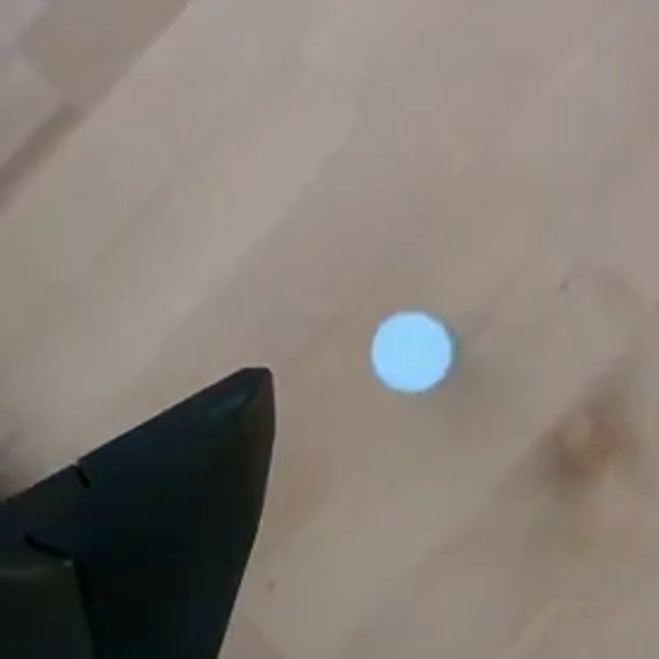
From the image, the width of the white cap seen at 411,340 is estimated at 3 centimetres.
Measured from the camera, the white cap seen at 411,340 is 26 centimetres away.
